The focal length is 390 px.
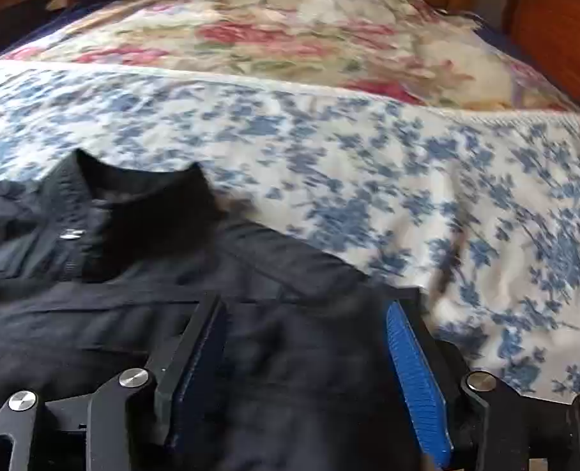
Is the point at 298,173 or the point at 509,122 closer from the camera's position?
the point at 298,173

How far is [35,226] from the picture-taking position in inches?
11.36

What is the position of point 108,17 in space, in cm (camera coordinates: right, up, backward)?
(-55.2, 63.4, -94.9)

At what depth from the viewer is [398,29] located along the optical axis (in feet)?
3.325

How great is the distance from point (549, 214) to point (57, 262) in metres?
0.468

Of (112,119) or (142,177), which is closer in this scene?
(142,177)

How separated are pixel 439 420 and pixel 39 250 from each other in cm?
31.3

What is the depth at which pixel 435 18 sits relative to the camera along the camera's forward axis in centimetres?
119.4

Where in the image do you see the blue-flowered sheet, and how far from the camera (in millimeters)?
[509,214], 361 millimeters

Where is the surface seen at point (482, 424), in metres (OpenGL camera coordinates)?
(0.037, -0.038, -0.064)

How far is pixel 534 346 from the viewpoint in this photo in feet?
0.761

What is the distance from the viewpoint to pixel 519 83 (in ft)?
1.893

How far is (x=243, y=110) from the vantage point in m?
0.516

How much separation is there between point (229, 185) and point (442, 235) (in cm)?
20.9

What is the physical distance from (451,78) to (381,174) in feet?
1.345

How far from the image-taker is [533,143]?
44.4cm

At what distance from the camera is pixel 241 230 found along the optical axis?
31.9cm

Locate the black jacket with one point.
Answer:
(75, 290)
